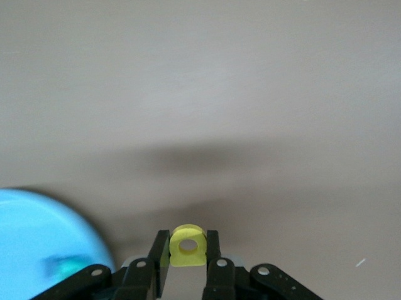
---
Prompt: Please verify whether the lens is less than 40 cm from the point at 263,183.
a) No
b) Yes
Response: b

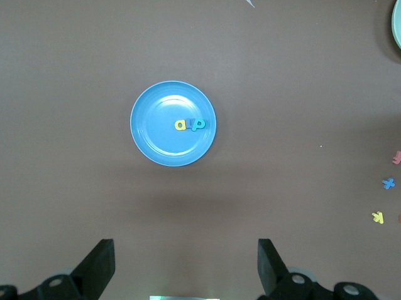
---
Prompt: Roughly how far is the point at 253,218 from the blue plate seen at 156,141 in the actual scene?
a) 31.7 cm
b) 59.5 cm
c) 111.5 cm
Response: a

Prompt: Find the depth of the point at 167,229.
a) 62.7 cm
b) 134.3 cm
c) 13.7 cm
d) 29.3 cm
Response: a

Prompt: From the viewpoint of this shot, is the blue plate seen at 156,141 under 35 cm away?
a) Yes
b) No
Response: b

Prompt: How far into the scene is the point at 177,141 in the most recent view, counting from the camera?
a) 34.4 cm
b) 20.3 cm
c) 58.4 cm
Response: c

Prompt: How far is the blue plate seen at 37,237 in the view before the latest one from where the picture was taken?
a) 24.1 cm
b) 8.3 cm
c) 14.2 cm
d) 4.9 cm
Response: a

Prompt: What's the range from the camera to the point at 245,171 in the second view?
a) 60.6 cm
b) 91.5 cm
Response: a

